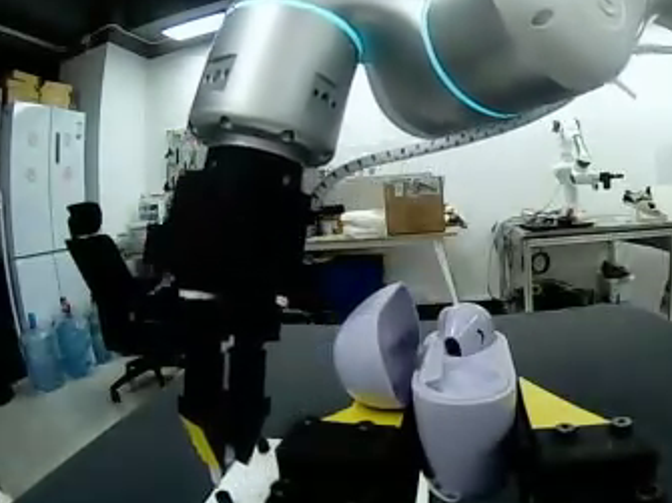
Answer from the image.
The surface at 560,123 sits 2.42 meters from the camera.
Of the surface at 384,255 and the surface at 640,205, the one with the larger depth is the surface at 384,255.
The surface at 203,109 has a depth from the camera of 0.22 meters.
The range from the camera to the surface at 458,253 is 2.96 meters.
